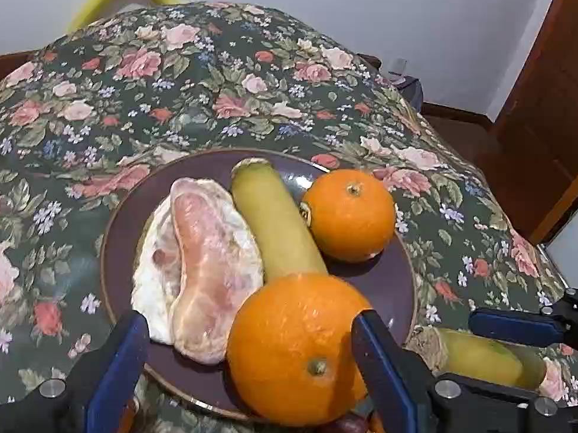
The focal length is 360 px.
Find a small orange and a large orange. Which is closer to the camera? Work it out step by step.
Small orange: pixel (347, 208), depth ≈ 21.0 cm
Large orange: pixel (291, 365), depth ≈ 12.5 cm
Comparison: 12.5 < 21.0
Closer: large orange
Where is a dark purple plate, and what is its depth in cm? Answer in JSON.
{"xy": [384, 278], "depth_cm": 22.5}
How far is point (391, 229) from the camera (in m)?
0.22
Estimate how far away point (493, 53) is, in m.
1.59
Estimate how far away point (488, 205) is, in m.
0.33
